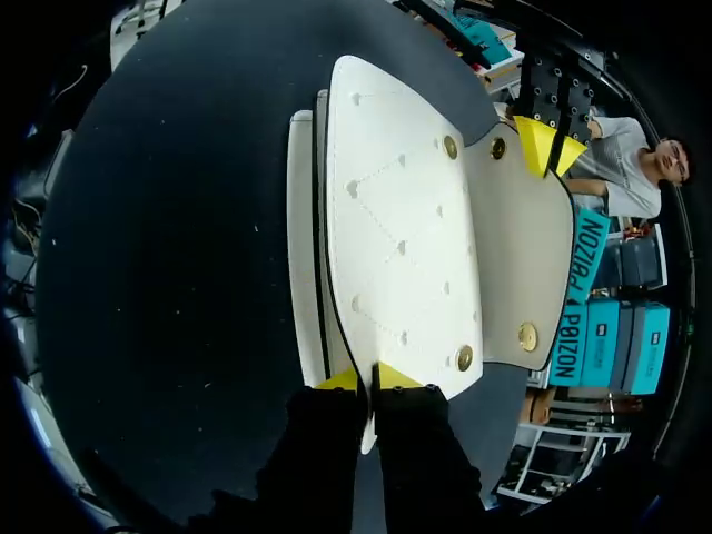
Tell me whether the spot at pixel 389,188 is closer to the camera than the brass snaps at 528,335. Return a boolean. true
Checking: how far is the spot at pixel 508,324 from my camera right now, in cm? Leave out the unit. 15.1
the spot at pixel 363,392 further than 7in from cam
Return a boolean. false
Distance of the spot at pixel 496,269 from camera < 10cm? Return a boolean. false
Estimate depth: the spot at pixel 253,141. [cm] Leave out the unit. 11.4
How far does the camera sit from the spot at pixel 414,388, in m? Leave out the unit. 0.079
